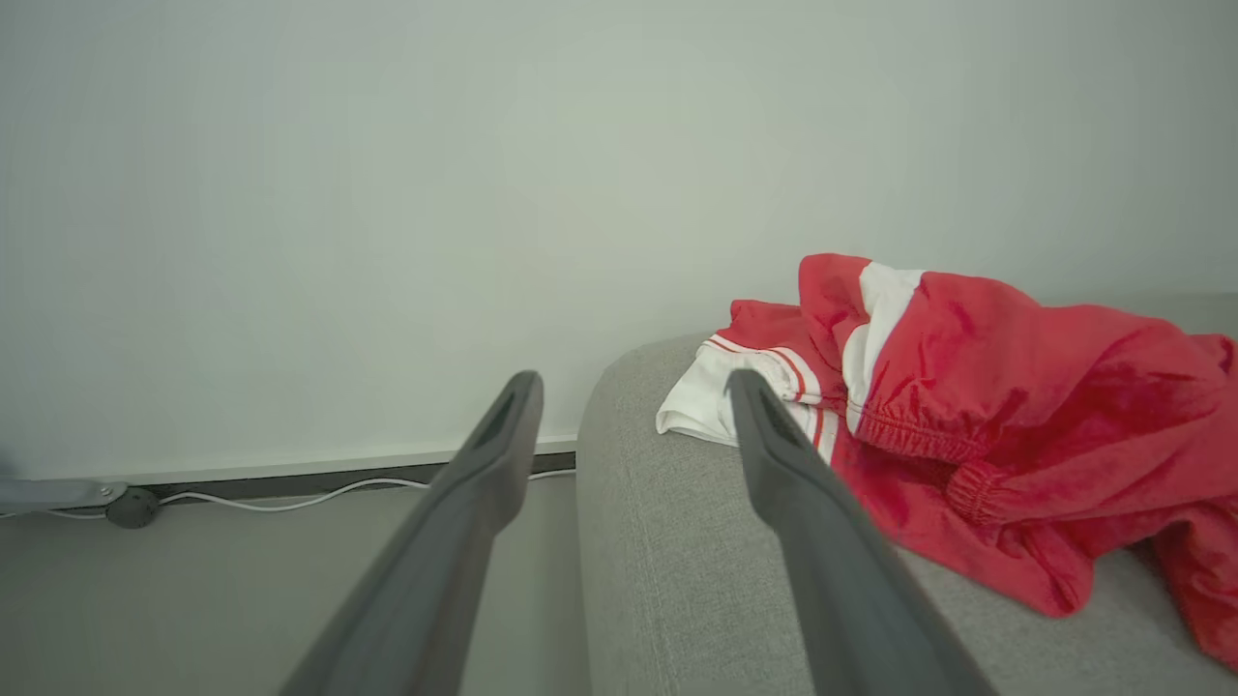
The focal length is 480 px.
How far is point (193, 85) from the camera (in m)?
0.405
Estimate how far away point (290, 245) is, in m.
0.491
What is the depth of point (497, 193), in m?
0.488
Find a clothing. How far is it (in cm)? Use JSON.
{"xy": [1020, 423], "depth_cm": 19.5}
